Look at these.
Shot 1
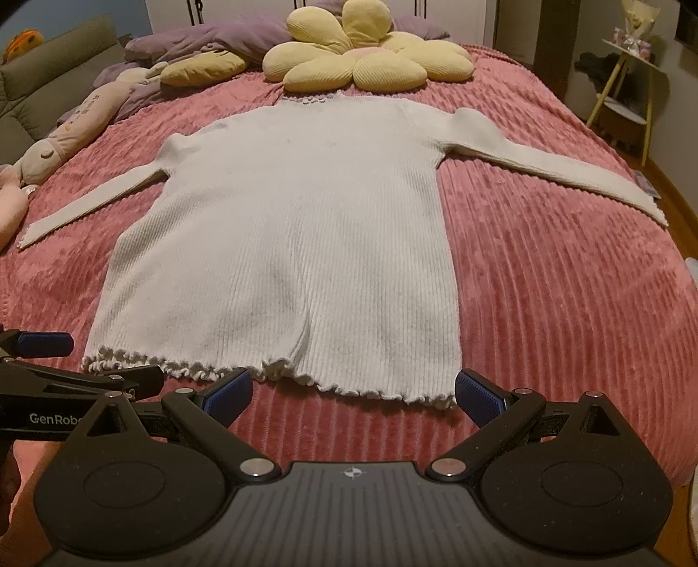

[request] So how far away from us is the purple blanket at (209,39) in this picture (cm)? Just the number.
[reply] 81.1
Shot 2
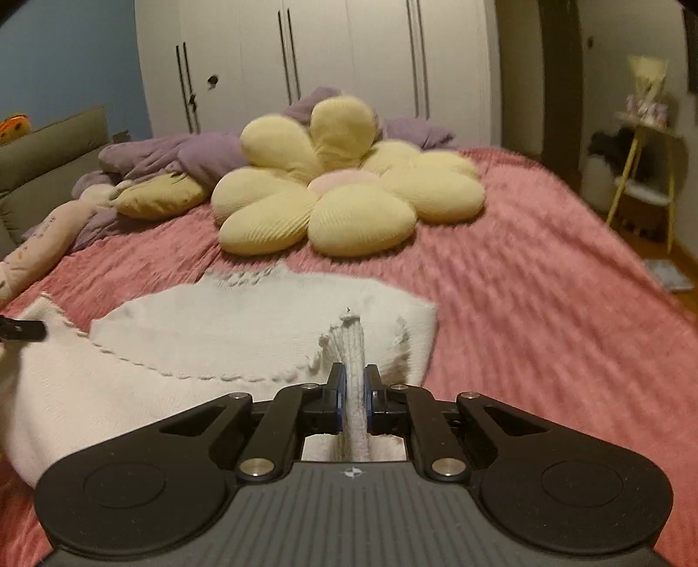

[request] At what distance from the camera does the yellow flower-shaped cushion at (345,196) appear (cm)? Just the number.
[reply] 46.0
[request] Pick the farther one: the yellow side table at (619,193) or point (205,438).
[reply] yellow side table at (619,193)
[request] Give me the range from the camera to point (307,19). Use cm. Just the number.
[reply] 146.7
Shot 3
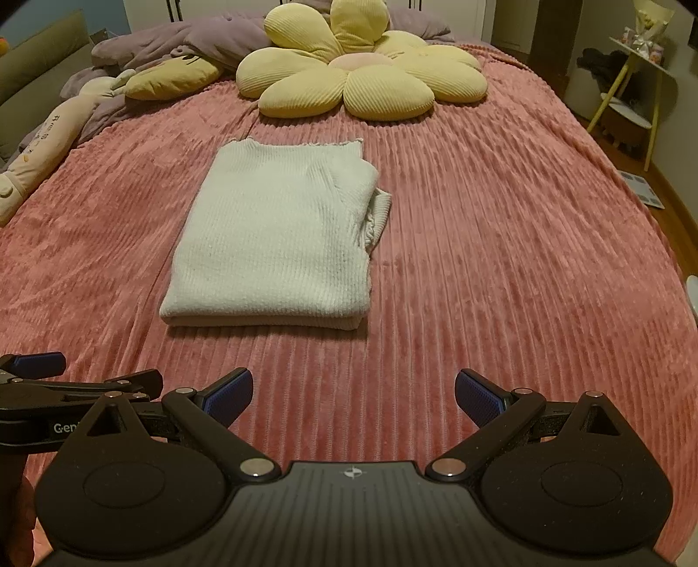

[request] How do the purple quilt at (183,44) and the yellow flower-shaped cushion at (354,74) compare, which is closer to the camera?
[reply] yellow flower-shaped cushion
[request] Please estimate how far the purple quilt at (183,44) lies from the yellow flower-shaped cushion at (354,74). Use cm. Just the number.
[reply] 63.8
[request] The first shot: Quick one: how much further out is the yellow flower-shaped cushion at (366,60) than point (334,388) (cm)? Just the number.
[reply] 34.1
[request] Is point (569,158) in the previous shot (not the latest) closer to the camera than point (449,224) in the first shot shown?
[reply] no
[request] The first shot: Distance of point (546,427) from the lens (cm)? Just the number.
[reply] 7.7
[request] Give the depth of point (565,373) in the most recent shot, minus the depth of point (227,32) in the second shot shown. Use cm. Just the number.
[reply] -129.4
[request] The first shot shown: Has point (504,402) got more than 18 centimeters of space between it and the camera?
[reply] no
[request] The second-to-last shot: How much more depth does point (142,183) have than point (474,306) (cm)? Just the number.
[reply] 40.6
